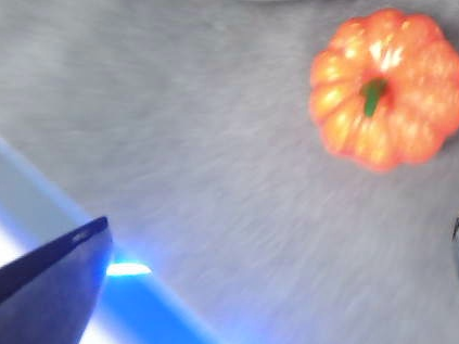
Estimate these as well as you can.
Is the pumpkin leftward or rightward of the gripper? right
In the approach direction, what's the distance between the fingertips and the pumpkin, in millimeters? 115
